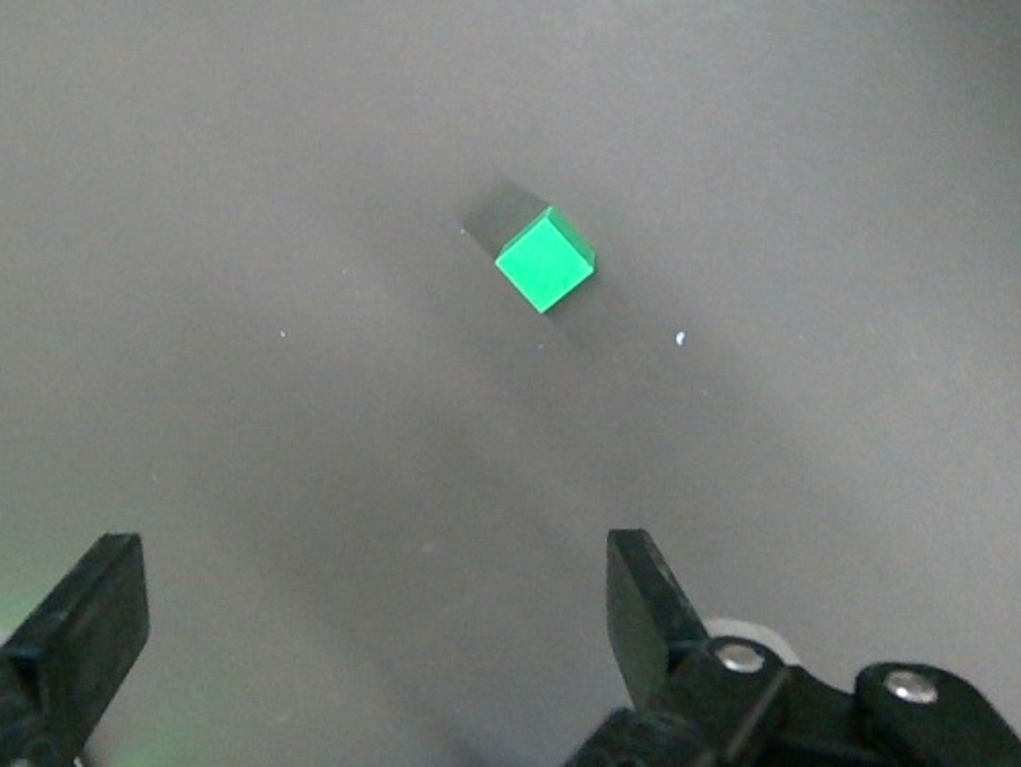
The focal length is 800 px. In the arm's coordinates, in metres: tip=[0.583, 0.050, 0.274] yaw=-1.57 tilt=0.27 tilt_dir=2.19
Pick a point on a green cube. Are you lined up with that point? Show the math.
Green cube: pixel (548, 259)
Spot straight below the gripper: (516, 288)
Gap right in the image ≈ 0.015 m
Gap up in the image ≈ 0.015 m
Image right, in the arm's axes = (cos(yaw), sin(yaw)) = (cos(-1.57), sin(-1.57)) = (0.001, -1.000)
Image up, in the arm's axes = (-sin(yaw), cos(yaw)) = (1.000, 0.001)
Move = gap right * image right + gap up * image up = 0.015 * (0.001, -1.000) + 0.015 * (1.000, 0.001) = (0.015, -0.015) m
Target = tip + move = (0.583, 0.050) + (0.015, -0.015) = (0.598, 0.035) m
Length of the move = sqrt(0.015^2 + (-0.015)^2) = 0.021 m
Lined up (within 0.02 m)? 0.021 >= 0.02, so no
